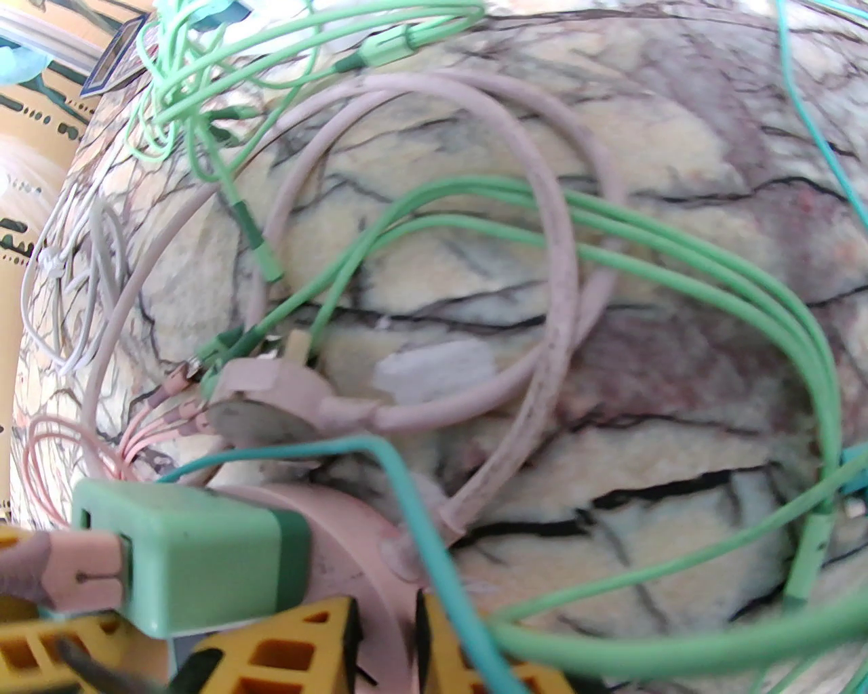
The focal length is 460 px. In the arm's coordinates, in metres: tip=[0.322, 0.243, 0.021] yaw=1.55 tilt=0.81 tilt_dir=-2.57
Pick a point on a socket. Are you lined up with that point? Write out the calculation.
Socket: pixel (351, 542)
Where the gripper would land if lowered vertically: (415, 569)
Offset right in the picture ≈ -0.012 m
Offset up in the picture ≈ 0.006 m
Picture right, in the arm's axes = (cos(yaw), sin(yaw)) = (cos(1.55), sin(1.55)) = (0.021, 1.000)
Picture up, in the arm's axes = (-sin(yaw), cos(yaw)) = (-1.000, 0.021)
Move = offset right * picture right + offset up * picture up = -0.012 * (0.021, 1.000) + 0.006 * (-1.000, 0.021) = (-0.006, -0.012) m
Target = tip + move = (0.322, 0.243) + (-0.006, -0.012) = (0.316, 0.231) m
Distance to move = sqrt((-0.006)^2 + (-0.012)^2) = 0.013 m
Lined up (within 0.02 m)? 0.013 < 0.02, so yes
